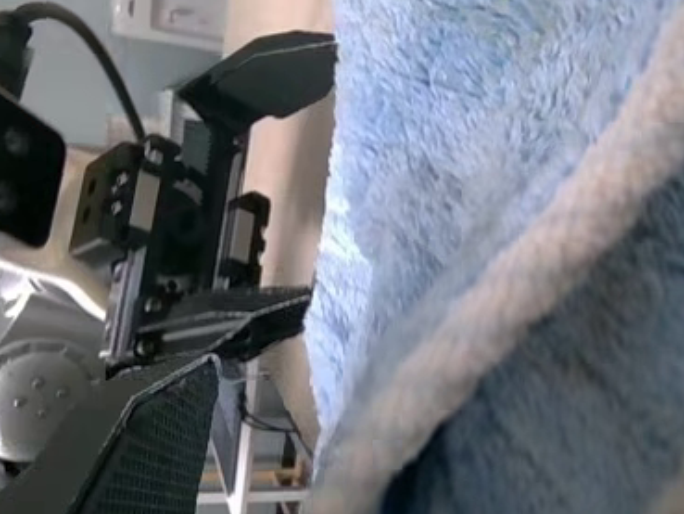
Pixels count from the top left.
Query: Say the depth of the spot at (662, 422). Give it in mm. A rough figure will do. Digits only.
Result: 59
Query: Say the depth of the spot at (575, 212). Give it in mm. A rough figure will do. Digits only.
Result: 61
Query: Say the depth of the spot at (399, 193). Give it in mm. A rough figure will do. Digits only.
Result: 93
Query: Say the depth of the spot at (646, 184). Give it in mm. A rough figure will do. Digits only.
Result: 60
